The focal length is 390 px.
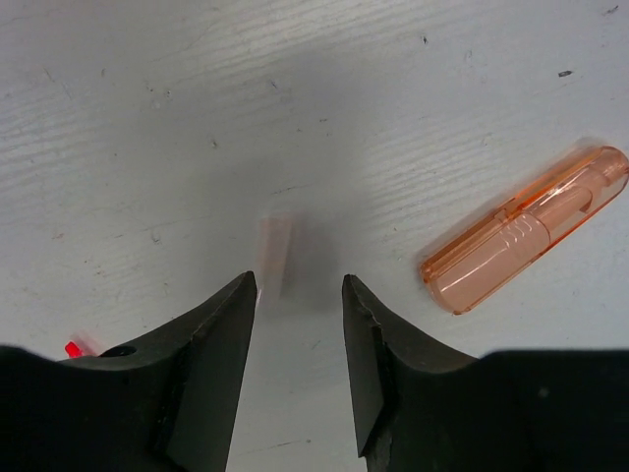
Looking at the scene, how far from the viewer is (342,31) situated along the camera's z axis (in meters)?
0.129

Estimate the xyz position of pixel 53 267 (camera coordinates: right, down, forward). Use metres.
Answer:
(-0.112, 0.011, 0.163)

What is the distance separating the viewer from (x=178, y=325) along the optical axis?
3.65 inches

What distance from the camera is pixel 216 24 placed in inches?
5.01

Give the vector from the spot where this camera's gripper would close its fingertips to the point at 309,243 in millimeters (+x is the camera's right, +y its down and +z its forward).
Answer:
(4, -16, 10)

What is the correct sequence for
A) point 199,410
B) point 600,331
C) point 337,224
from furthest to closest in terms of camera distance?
point 600,331, point 337,224, point 199,410

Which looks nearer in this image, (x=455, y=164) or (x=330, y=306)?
(x=455, y=164)

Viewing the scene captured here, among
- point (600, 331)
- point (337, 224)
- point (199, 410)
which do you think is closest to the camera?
point (199, 410)

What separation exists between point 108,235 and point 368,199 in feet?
0.350

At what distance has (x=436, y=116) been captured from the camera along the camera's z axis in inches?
5.49

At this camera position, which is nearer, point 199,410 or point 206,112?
point 199,410

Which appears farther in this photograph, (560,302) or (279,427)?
(279,427)

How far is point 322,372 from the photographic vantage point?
0.609 ft

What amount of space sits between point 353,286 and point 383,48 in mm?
81

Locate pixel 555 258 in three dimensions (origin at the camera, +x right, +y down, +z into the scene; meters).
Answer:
(0.102, 0.007, 0.162)

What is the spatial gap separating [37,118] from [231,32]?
0.078 meters

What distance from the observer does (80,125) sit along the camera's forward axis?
0.140 metres

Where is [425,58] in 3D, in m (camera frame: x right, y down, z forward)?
(0.038, -0.063, 0.132)

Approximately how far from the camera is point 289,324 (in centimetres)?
17.5

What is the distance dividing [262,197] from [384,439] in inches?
4.01

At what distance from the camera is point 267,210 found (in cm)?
15.3

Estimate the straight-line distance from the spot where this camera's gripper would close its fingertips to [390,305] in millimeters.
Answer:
47

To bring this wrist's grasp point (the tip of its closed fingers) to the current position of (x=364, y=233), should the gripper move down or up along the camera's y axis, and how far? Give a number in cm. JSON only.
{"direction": "up", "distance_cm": 2.0}

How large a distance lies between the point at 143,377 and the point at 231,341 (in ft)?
0.177

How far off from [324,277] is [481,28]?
108 millimetres

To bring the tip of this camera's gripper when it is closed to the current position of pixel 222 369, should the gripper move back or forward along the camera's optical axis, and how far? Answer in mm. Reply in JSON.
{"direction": "back", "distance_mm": 53}

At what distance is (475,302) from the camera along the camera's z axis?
0.512 feet
